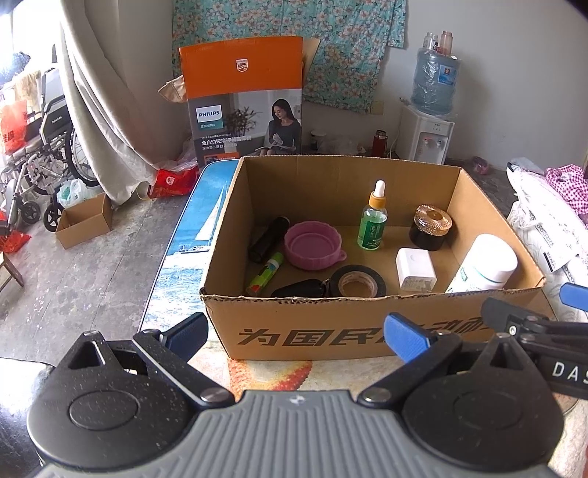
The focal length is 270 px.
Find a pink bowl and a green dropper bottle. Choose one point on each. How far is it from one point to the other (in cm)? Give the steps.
Pink bowl: at (313, 243), depth ≈ 36.5 cm
Green dropper bottle: at (374, 214), depth ≈ 33.6 cm
Offset across the image ≈ 8.4 cm
Depth offset = 36.5 - 33.6 = 2.9 cm
Straight-line distance = √(offset across the image² + depth offset²) = √(8.4² + 2.9²) = 8.9 cm
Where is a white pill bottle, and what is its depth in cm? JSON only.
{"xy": [491, 261], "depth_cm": 20.8}
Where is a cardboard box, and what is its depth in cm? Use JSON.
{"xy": [329, 189], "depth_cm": 36.7}
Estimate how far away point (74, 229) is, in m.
1.02
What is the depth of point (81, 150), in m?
1.14
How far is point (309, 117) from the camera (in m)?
1.59
